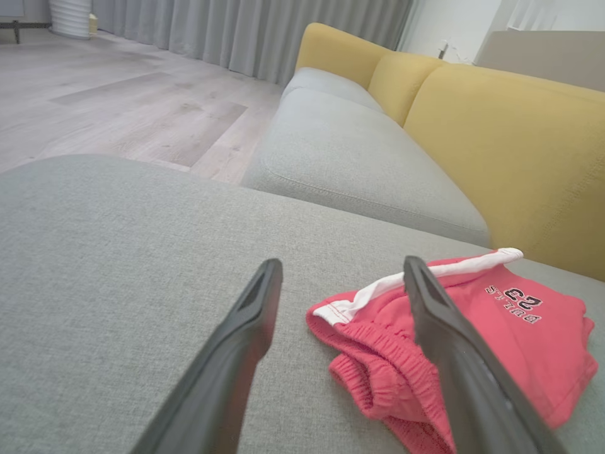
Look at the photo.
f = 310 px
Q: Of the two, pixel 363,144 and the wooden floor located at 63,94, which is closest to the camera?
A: pixel 363,144
